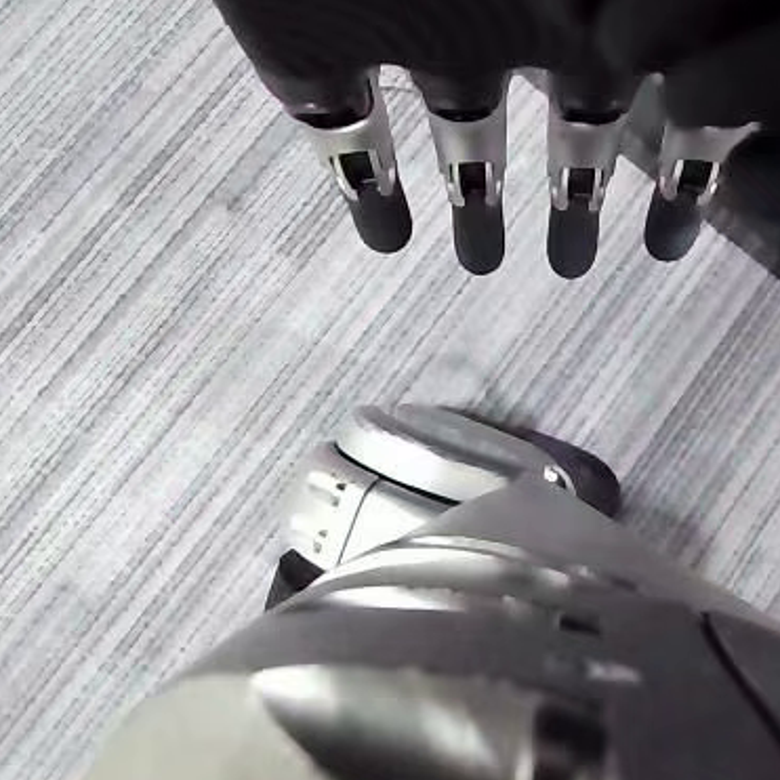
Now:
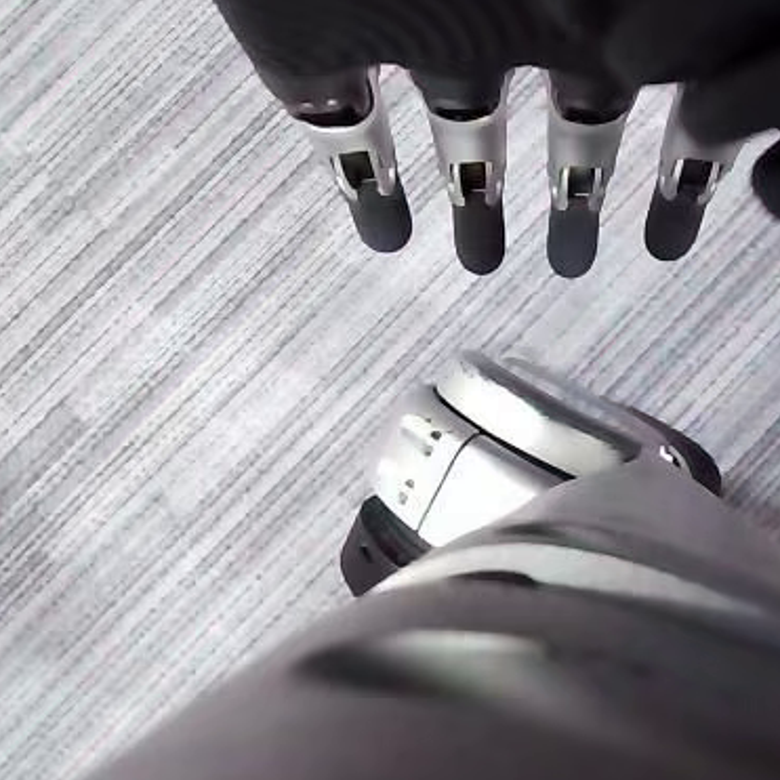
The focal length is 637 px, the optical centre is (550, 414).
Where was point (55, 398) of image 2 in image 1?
out of view
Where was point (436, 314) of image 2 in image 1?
[331, 366]
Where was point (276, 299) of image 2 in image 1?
[166, 370]
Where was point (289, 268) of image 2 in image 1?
[175, 337]
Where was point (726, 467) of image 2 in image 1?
[623, 475]
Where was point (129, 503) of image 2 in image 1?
[36, 595]
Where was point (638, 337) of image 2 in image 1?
[527, 364]
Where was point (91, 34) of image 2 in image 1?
out of view
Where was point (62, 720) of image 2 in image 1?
out of view
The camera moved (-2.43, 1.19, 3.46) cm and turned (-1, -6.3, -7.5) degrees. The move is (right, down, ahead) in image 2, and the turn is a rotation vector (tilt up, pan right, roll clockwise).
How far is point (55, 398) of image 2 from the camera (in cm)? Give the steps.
Same point in image 1: out of view, so can't triangulate
Estimated depth: about 53.3 cm
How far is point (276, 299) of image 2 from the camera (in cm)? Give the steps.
Same point in image 1: (166, 370)
Lens distortion: small
Without the rotation = (166, 370) rotated by (1, 6.3, 7.5) degrees = (264, 319)
Shift in y = 319 - 299 = 20 px
Pixels from centre = 319 - 414 = -95 px
Depth = (focal length * move down - pixels from centre * move ahead) / shift = (637 * 1.19 - (-95) * 3.46) / 20 = (758.03 - (-328.7)) / 20 = 1086.73 / 20 = 54.3 cm
